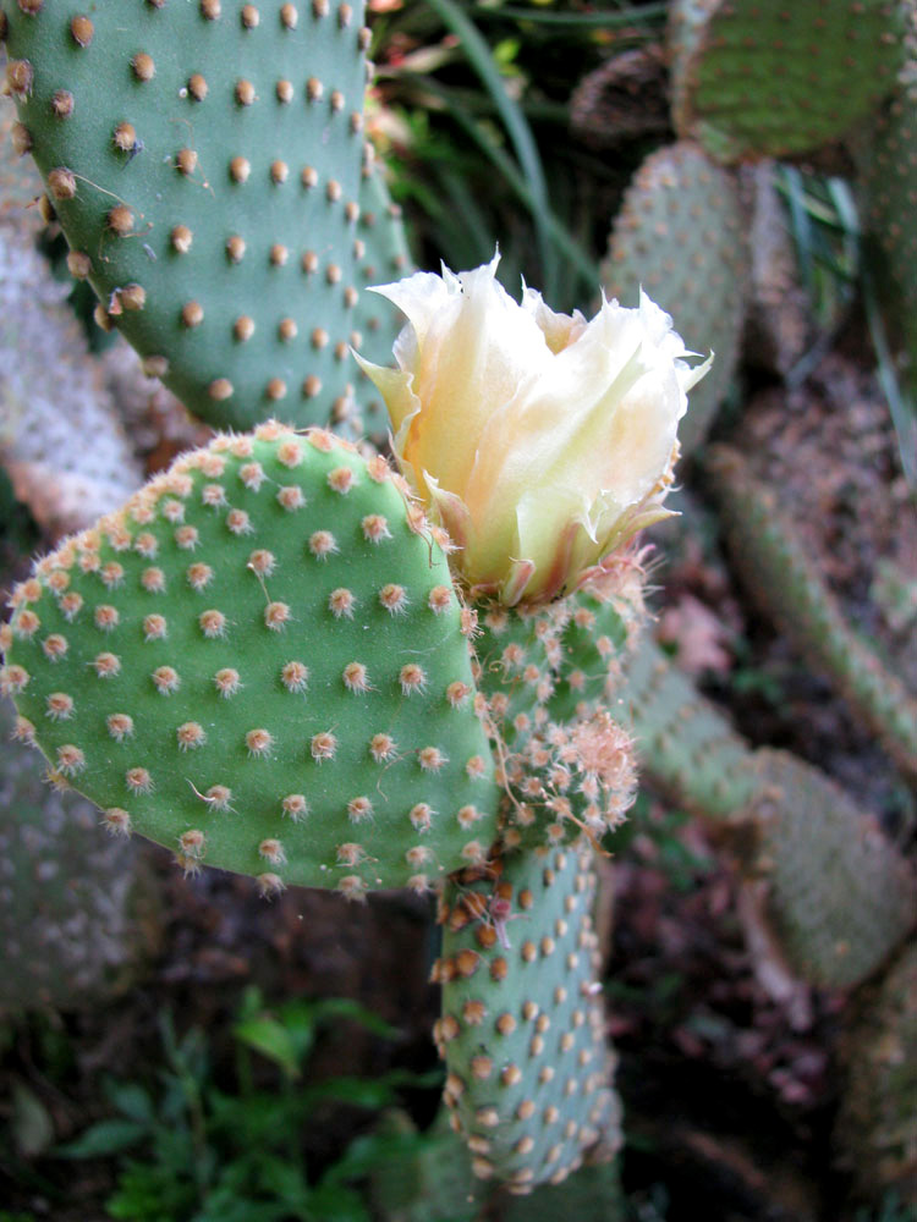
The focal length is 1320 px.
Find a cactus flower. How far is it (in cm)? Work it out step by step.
Position in the image: (532, 425)
Edge pixels: (432, 274), (610, 552)
Span in the image = sqrt((610 - 432)^2 + (552 - 274)^2) = 330 px
Real span: about 6.1 cm
Depth = focal length * real span / span in the image = 1320 * 6.1 / 330 = 24.4 cm
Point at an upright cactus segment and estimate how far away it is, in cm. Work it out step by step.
Position in the image: (525, 1019)
Edge pixels: (515, 853), (534, 1185)
Span in the image = sqrt((534 - 515)^2 + (1185 - 853)^2) = 333 px
Real span: about 7.3 cm
Depth = focal length * real span / span in the image = 1320 * 7.3 / 333 = 28.9 cm
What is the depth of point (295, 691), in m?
0.238
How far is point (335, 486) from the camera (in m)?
0.232
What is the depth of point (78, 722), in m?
0.229
